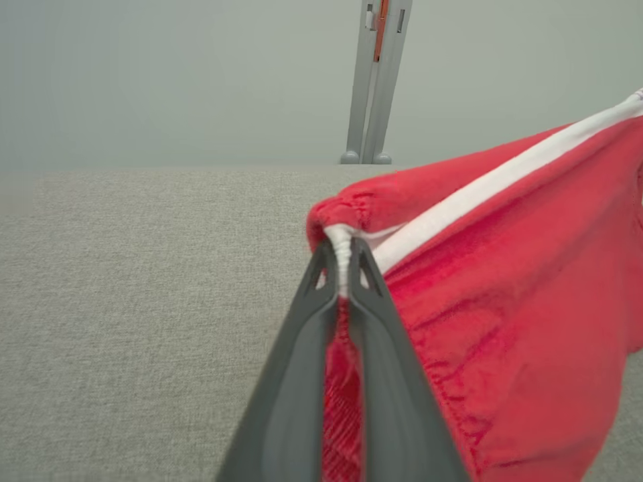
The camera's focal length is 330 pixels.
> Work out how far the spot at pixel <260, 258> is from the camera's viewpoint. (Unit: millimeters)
239
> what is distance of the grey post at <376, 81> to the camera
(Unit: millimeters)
593
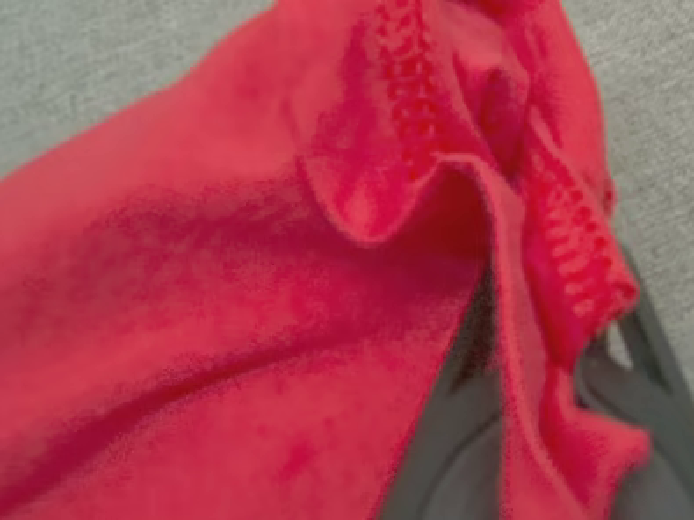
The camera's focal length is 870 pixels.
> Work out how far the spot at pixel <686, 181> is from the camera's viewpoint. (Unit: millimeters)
140
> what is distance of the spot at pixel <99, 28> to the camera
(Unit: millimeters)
216
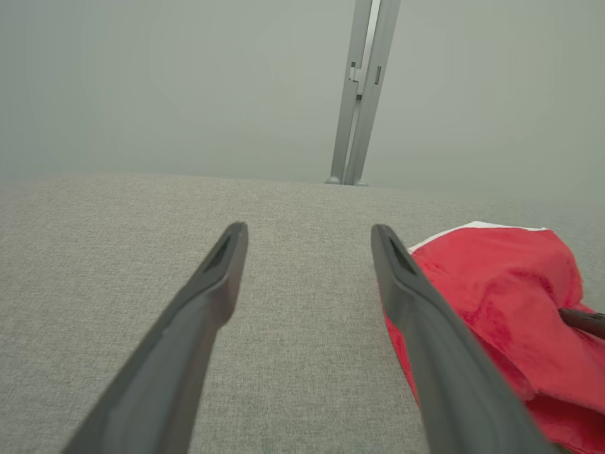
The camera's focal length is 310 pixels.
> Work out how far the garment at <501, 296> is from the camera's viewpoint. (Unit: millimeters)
198
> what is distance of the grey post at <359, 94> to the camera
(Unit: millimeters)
659
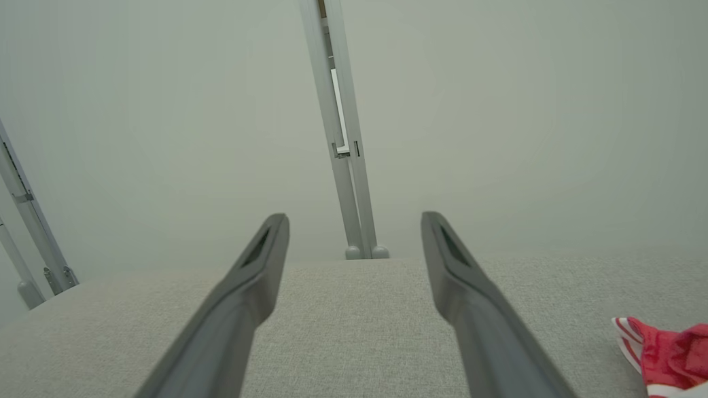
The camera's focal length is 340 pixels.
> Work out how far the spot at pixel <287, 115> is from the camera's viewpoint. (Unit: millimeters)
762
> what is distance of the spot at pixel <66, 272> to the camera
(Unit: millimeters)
1093
